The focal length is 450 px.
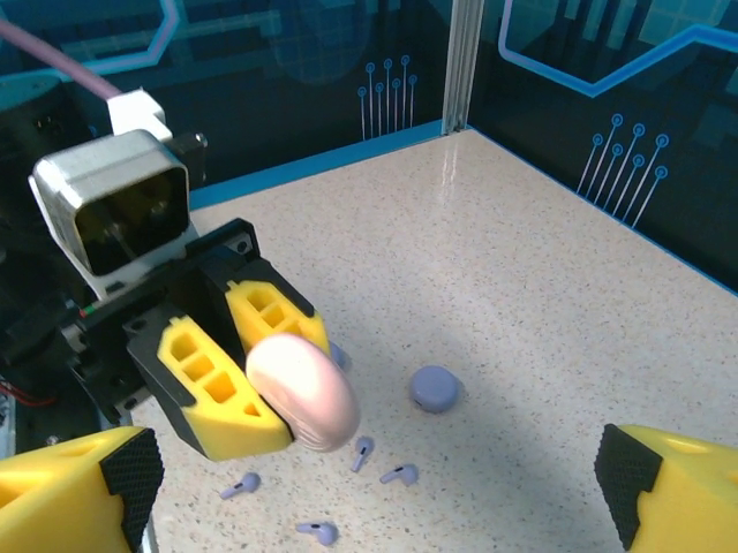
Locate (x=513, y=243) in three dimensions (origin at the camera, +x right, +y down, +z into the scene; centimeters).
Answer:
(20.6, -5.4, 65.1)

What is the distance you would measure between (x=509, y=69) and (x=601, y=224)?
33.2cm

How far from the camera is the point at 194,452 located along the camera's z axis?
0.43 metres

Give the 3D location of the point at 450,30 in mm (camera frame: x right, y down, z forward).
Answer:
(148, -468, 836)

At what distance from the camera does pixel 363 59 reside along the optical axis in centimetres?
79.0

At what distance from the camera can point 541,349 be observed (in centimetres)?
51.5

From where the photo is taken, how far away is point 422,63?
85.5cm

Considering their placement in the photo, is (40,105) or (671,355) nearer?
(40,105)

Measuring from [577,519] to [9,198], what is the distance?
0.46 meters

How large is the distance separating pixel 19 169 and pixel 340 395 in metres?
0.18

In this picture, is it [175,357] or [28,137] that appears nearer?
[175,357]

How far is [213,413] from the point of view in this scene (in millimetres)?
160

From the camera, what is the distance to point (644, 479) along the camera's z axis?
0.08 metres

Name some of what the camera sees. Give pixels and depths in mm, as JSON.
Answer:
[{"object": "small round lavender case", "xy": [435, 388], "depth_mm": 459}, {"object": "pink case", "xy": [302, 392], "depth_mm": 150}]

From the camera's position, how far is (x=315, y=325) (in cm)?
19.2

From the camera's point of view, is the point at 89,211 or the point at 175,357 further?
the point at 175,357

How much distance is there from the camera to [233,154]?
780 millimetres

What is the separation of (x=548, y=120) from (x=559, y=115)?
26 mm
